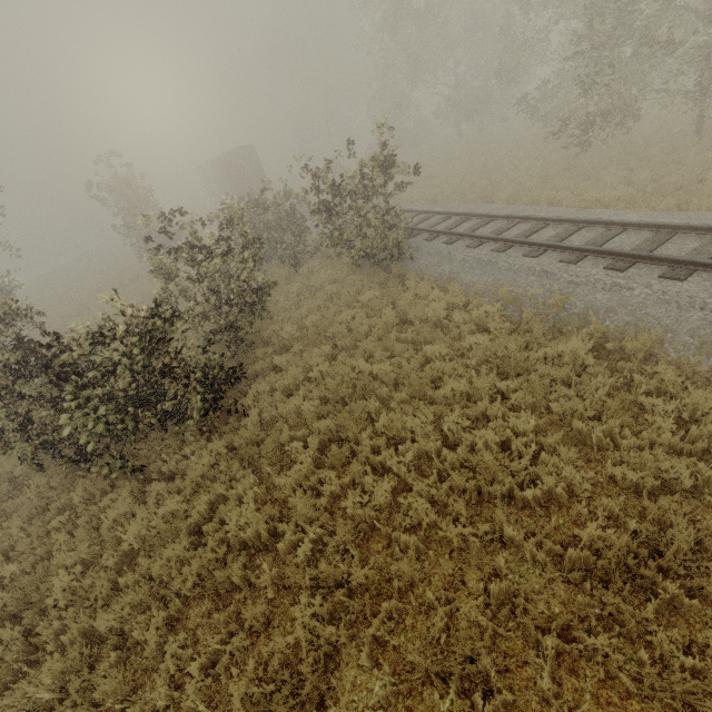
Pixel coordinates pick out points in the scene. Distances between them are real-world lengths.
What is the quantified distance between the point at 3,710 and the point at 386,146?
13.1 metres

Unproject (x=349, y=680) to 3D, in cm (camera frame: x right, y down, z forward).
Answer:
(-6, 334, 366)

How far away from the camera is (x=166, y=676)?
15.3ft

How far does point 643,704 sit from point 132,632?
5932 millimetres

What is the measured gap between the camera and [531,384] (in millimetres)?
6102

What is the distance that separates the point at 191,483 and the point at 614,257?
396 inches

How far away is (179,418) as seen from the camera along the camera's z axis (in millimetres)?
8227

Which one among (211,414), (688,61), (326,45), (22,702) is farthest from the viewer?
(326,45)

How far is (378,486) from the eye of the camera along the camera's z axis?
219 inches

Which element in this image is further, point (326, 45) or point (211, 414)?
point (326, 45)

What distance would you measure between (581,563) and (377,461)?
3.03 metres

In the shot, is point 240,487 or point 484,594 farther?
point 240,487

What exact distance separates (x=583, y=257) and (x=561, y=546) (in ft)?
22.2

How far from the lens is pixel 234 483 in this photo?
21.4 feet

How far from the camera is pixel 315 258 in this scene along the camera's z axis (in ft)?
50.3

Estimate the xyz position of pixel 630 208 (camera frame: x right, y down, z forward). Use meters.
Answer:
(8.35, -4.49, 10.84)

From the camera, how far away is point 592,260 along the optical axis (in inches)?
325

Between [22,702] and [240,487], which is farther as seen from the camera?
[240,487]

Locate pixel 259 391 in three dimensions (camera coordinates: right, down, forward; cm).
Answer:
(-236, 86, 872)

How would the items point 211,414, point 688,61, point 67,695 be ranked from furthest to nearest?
point 688,61, point 211,414, point 67,695

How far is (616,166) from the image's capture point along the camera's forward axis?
13984 millimetres
